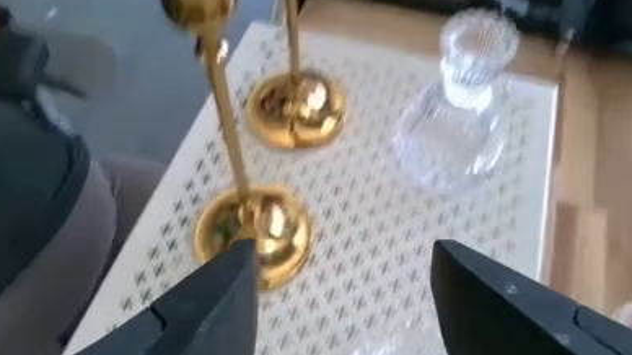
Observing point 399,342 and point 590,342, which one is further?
point 399,342

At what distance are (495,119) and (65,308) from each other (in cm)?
52.0

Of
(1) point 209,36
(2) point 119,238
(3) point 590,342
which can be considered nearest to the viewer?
(3) point 590,342

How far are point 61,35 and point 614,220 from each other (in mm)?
760

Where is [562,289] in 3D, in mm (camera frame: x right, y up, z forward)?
(211, -95, 454)

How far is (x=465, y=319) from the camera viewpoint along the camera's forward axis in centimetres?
9.0

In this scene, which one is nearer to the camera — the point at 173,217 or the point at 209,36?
the point at 209,36

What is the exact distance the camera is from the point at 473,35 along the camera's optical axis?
11.03 inches

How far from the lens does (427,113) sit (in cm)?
35.9

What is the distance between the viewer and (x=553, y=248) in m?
0.475

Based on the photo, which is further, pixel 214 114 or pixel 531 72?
pixel 531 72

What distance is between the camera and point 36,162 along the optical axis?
2.012ft

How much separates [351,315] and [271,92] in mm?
157

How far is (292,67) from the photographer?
32.2 centimetres

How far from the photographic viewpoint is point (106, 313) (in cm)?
28.4

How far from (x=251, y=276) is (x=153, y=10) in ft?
5.939

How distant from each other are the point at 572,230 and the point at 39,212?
1.815ft

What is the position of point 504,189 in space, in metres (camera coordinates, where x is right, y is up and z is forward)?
(0.116, -0.007, 0.326)

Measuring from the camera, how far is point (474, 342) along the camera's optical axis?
0.086 m

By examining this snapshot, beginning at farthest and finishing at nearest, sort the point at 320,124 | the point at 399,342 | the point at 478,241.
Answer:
1. the point at 320,124
2. the point at 478,241
3. the point at 399,342

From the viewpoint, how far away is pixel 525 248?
0.999 ft

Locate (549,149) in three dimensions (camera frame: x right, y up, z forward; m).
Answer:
(0.151, 0.019, 0.343)

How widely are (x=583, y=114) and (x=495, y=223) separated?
1.034 ft
